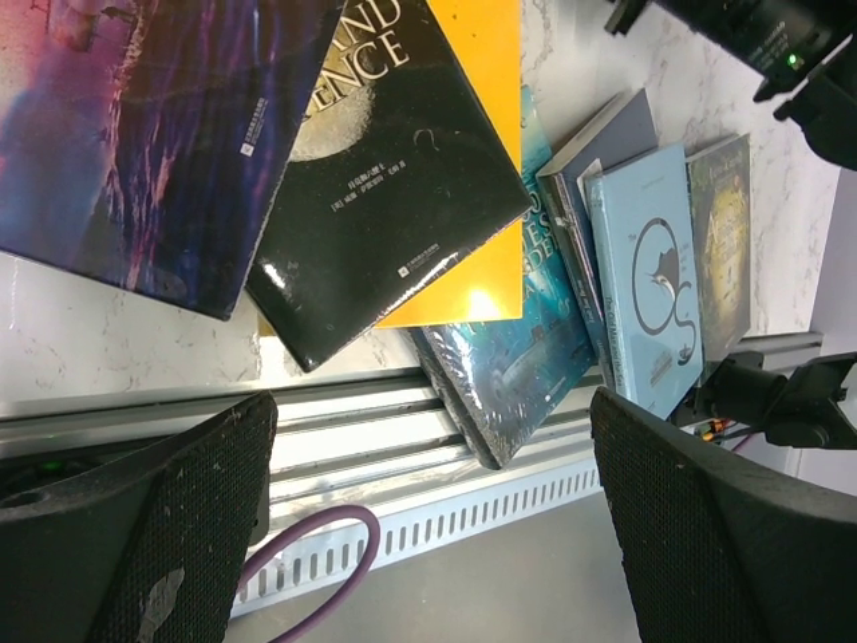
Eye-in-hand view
Is the gripper pointing at the yellow book at x=484, y=288 tightly enough, meaning within 40 millimeters? No.
How far is the light blue book at x=638, y=200 from the end of the gripper fingers? A rough figure will do. 286 millimeters.
Sideways adjustment for the navy book at x=501, y=374? A rough figure will do. Right: 47 millimeters.
i need the depth for the yellow book at x=484, y=288
A rough figure will do. 301 millimeters.
